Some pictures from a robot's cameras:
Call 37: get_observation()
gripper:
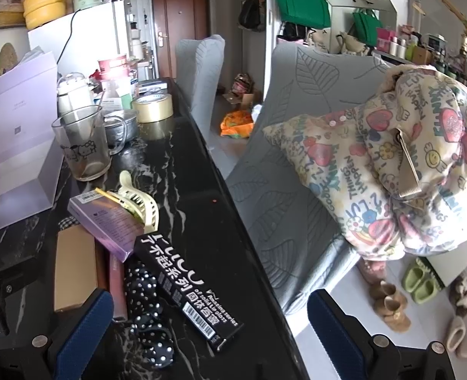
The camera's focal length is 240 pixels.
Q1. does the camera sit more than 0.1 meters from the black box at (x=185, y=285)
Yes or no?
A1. Yes

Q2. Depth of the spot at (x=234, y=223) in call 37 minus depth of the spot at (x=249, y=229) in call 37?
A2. Roughly -0.217 meters

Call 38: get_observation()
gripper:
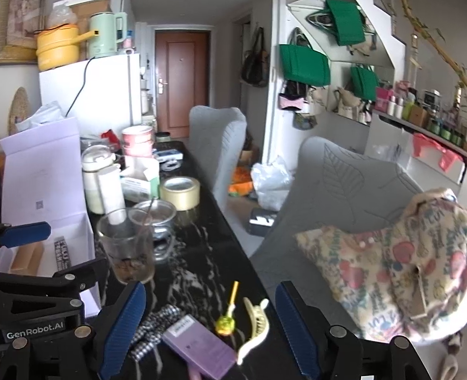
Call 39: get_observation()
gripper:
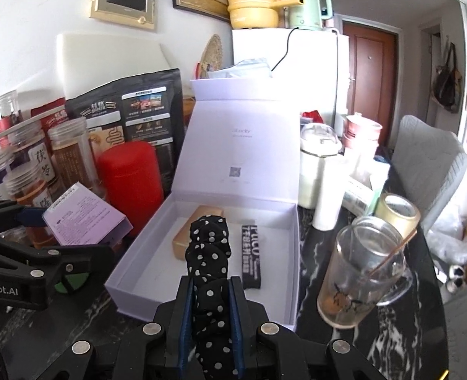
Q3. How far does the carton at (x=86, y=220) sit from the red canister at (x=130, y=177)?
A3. Roughly 0.193 meters

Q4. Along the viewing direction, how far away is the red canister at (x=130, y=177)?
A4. Roughly 0.333 meters

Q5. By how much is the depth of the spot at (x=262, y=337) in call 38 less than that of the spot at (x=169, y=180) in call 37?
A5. 0.073 meters

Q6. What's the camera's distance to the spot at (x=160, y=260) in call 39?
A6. Roughly 0.340 meters

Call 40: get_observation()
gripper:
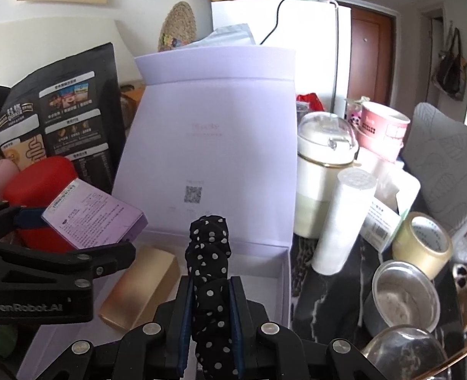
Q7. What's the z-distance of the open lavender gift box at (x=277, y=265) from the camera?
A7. Roughly 0.248 meters

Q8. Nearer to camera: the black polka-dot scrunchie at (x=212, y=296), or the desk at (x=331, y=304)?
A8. The black polka-dot scrunchie

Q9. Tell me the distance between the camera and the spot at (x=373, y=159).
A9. Roughly 0.312 meters

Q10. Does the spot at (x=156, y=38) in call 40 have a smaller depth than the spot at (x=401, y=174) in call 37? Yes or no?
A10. No

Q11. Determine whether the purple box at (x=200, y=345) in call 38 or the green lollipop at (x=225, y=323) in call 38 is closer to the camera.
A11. The purple box

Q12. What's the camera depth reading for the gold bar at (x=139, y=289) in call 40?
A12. Roughly 0.206 meters

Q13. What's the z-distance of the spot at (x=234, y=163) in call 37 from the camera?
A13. Roughly 1.740 meters

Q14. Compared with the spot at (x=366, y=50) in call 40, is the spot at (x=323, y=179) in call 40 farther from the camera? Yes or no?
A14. No

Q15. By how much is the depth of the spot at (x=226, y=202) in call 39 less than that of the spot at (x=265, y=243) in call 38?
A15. 0.221 meters

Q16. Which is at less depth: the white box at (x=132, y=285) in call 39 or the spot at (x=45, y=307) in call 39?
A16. The spot at (x=45, y=307) in call 39

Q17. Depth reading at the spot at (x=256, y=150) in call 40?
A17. Roughly 0.266 meters

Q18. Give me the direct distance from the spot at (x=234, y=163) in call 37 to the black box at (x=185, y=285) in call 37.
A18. Roughly 1.594 meters

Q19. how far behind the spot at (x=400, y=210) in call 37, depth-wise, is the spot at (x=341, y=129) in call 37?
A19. Roughly 0.072 meters

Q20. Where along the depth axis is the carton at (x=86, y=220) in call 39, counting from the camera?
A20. Roughly 0.150 meters

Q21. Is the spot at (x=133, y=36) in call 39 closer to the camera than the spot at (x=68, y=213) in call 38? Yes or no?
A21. No

